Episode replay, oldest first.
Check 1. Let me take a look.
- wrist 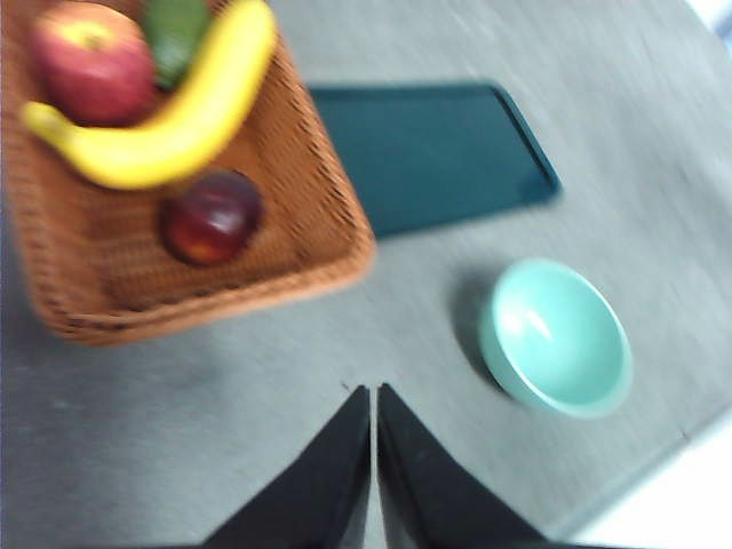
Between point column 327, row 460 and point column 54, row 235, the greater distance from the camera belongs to point column 54, row 235.
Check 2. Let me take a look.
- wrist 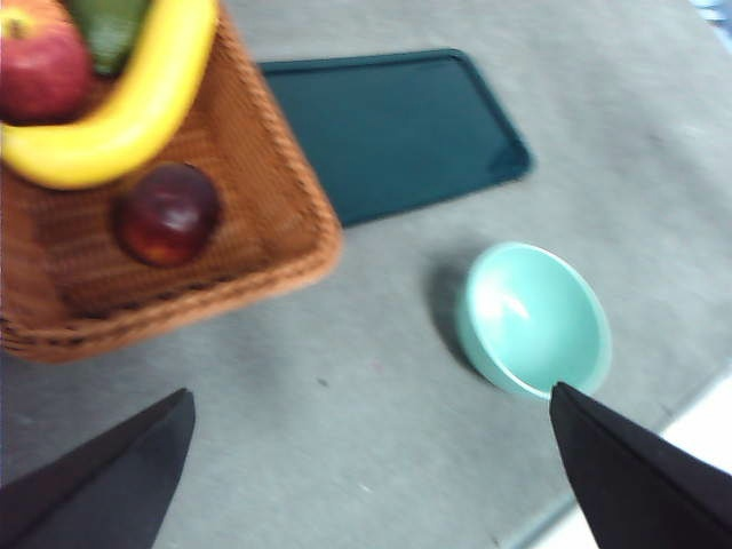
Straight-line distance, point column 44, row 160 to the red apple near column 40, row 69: 0.054 m.
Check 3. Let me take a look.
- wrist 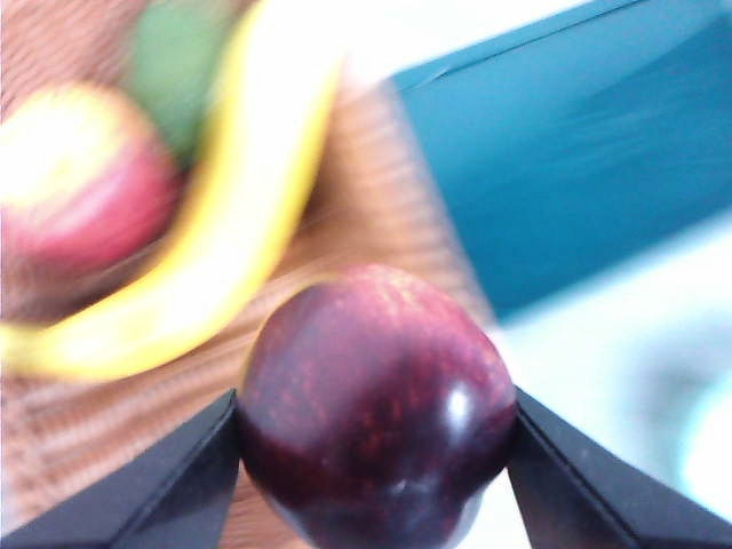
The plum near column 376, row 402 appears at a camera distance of 0.093 m.
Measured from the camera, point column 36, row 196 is 0.209 m away.
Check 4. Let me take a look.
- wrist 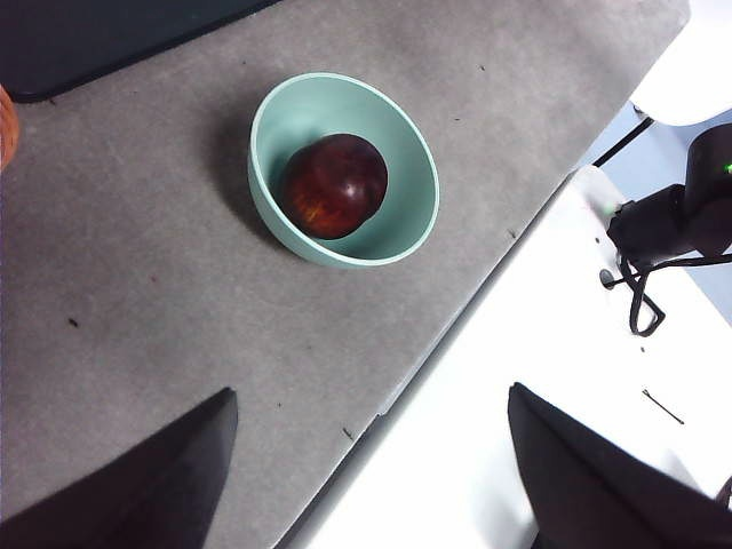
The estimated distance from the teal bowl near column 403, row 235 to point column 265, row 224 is 0.085 m.
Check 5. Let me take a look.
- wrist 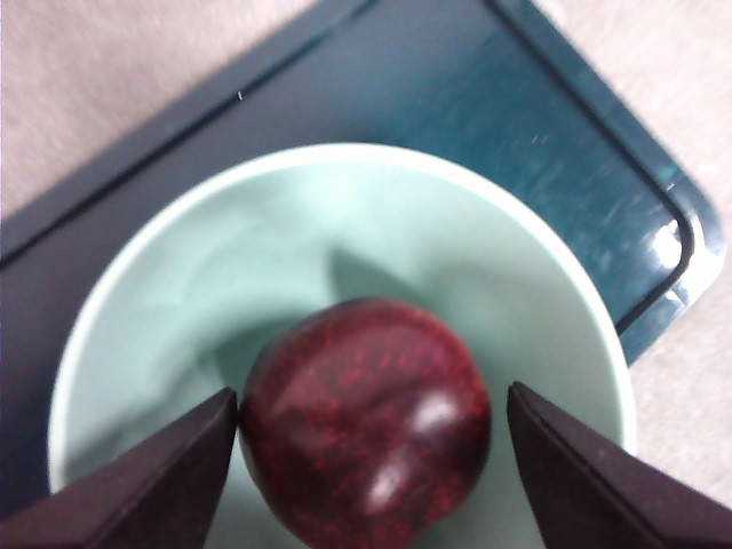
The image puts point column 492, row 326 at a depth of 0.151 m.
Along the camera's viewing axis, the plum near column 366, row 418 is 0.095 m out.
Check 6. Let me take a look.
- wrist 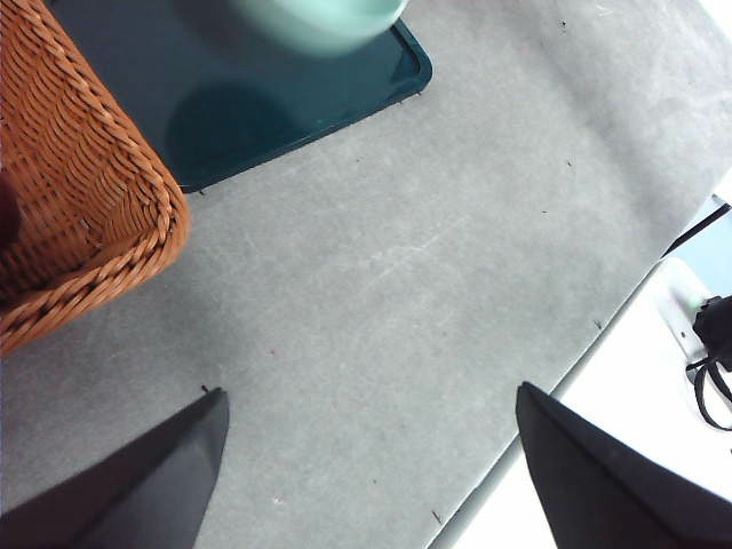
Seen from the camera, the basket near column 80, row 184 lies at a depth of 0.274 m.
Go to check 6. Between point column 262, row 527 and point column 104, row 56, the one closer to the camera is point column 262, row 527.
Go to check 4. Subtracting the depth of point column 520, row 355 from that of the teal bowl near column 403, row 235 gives -0.074 m.
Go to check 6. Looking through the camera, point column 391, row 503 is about 0.308 m away.
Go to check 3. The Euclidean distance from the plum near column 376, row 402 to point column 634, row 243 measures 0.262 m.
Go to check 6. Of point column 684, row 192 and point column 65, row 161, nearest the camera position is point column 65, row 161.
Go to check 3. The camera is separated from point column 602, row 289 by 0.301 m.
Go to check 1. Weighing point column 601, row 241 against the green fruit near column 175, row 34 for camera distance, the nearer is the green fruit near column 175, row 34.
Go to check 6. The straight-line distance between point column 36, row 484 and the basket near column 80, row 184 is 0.148 m.
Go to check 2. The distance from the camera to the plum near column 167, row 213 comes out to 0.294 m.
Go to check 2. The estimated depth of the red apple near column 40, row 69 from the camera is 0.297 m.
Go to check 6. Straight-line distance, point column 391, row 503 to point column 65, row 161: 0.262 m.
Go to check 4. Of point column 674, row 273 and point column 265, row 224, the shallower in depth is point column 265, row 224.
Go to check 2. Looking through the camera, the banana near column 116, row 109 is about 0.326 m away.
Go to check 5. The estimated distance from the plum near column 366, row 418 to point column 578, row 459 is 0.037 m.
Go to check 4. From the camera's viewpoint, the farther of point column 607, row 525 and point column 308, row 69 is point column 308, row 69.
